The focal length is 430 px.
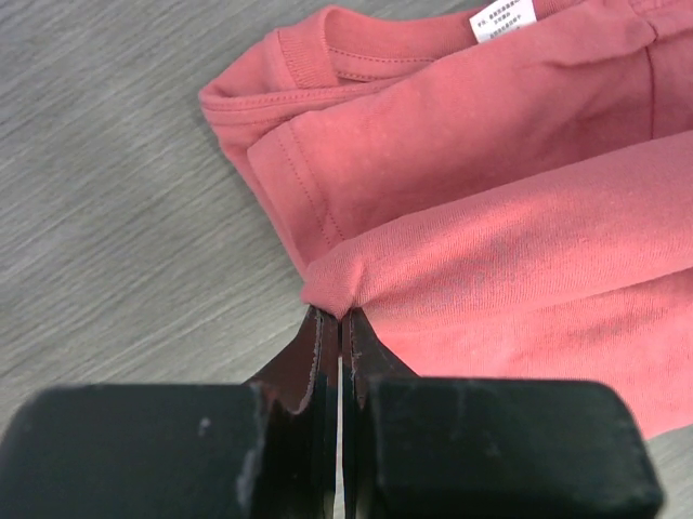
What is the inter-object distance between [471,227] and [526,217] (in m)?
0.019

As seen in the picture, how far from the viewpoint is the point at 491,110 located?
0.177 m

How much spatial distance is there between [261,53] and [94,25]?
0.070m

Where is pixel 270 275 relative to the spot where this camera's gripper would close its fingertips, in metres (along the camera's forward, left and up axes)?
(0.051, 0.033, 0.012)

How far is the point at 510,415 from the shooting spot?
0.108ft

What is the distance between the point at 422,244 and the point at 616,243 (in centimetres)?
6.5

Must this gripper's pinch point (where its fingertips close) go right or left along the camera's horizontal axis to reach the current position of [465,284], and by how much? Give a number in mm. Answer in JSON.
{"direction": "right", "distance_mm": 43}

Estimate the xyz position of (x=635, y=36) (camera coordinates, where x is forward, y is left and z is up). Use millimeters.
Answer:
(174, -119, 94)

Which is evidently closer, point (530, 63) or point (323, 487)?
point (323, 487)

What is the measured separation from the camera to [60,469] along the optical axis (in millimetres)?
30

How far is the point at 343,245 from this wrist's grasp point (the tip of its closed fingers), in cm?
2.4

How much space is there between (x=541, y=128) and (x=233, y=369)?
180mm

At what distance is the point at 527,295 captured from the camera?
0.477 ft

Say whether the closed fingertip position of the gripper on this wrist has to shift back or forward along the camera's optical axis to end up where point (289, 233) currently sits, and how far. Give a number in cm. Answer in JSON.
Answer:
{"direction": "forward", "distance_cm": 3.3}

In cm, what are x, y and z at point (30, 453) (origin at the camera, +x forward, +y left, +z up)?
(3.1, 2.3, -1.4)

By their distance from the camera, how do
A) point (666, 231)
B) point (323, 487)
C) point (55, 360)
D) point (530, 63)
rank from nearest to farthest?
point (323, 487), point (666, 231), point (530, 63), point (55, 360)

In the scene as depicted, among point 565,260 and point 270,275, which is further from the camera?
point 270,275

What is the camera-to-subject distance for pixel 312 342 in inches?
4.10

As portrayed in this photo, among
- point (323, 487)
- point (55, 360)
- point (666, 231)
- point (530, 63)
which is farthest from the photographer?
point (55, 360)

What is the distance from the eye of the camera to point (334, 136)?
172 millimetres

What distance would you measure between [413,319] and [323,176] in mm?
71

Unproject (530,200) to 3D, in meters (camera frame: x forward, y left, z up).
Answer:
(0.146, -0.063, 0.021)

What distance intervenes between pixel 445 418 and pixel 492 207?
0.410 feet

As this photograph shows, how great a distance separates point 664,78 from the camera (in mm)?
179

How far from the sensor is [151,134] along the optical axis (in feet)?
0.600

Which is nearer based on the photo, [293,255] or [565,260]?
[565,260]

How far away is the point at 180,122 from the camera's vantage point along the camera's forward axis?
7.21 inches
